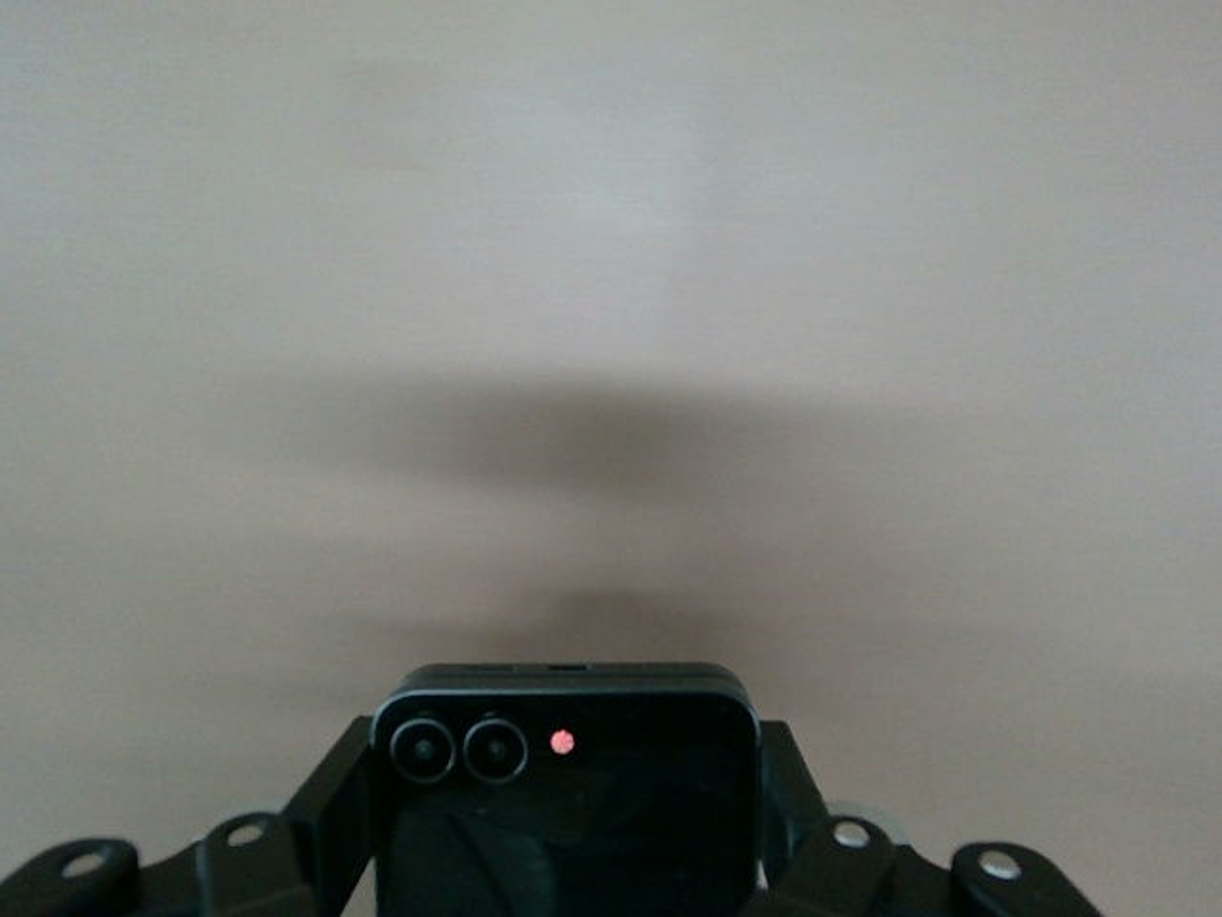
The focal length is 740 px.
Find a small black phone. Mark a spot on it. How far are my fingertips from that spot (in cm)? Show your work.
Where the fingertips would meet: pixel (570, 746), depth ~ 16.4 cm
Small black phone: pixel (592, 788), depth ~ 13.3 cm
Forward = object depth - fingertip depth = 13.3 - 16.4 = -3.1 cm
Right of the fingertips ~ 0.6 cm
Down from the fingertips ~ -0.4 cm
Straight-line distance = sqrt(forward**2 + right**2 + down**2) = sqrt((-3.1)**2 + 0.6**2 + (-0.4)**2) = 3.2 cm
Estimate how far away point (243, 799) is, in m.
0.264
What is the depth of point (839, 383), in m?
0.227
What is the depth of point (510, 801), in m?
0.133
